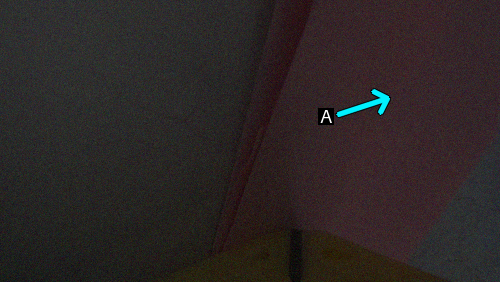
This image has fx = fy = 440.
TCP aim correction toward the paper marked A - 2.2 cm right, 2.5 cm up
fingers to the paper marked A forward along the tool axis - 2.2 cm
